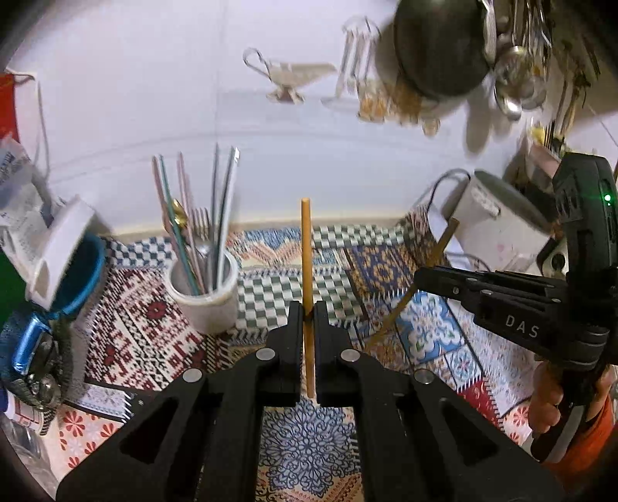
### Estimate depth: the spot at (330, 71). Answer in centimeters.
Close to 27 centimeters.

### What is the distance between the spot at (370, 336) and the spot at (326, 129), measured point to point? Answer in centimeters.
Around 33 centimeters.

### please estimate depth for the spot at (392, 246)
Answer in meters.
I'd estimate 0.49 meters.

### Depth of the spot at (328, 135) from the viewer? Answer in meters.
Estimated at 0.35 meters.

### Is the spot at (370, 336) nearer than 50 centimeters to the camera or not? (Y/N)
Y

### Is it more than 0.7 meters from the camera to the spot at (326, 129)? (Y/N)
N

